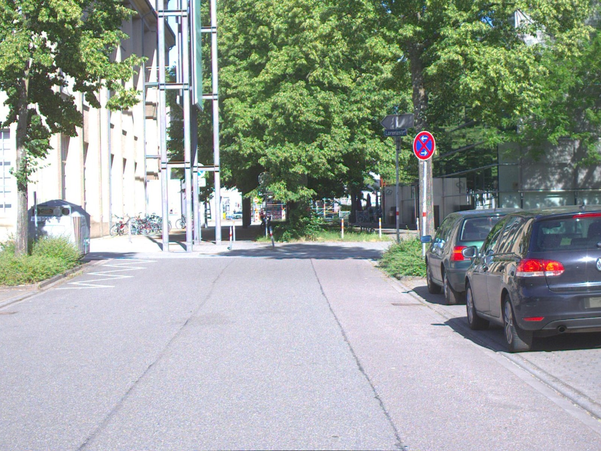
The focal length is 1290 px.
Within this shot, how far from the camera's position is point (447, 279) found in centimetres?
2114

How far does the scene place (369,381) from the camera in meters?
11.5

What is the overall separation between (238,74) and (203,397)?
4050 cm

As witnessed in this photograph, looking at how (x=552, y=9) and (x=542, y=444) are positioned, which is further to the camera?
(x=552, y=9)

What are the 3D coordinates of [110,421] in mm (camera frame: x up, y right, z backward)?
(-1414, -1382, -9348)

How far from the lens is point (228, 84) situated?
166ft

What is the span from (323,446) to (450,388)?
3.03m

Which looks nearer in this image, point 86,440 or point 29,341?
point 86,440

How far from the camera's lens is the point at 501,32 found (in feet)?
89.6

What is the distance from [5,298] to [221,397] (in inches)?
547

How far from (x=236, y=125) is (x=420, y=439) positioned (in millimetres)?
44145

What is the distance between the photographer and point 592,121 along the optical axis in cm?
5204

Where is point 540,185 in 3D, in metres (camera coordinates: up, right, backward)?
(1.62, 9.71, -52.10)

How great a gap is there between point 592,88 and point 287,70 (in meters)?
11.3

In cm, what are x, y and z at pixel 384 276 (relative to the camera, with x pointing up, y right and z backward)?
(-108, 181, -2752)

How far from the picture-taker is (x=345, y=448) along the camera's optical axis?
8.28m

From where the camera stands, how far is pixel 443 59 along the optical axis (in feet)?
94.0

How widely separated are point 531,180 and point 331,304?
32.9m

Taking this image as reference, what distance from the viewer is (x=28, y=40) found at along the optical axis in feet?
86.6

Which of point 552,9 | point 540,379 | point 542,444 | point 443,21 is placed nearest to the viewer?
point 542,444

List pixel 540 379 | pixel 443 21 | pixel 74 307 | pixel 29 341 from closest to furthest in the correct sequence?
pixel 540 379
pixel 29 341
pixel 74 307
pixel 443 21

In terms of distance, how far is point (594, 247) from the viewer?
1286 centimetres

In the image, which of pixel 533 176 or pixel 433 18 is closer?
pixel 433 18
